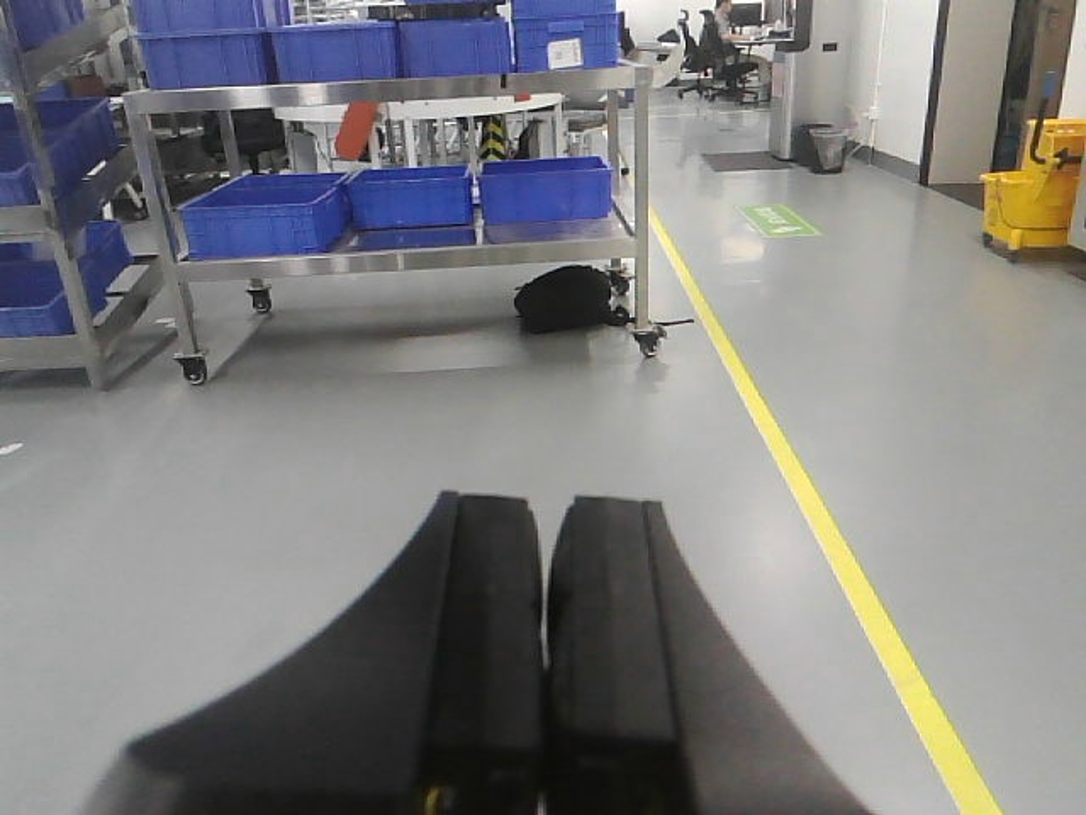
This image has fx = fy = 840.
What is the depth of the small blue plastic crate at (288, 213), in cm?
261.7
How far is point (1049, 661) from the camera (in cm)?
137.6
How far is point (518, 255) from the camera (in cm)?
251.2
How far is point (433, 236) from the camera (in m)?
2.681
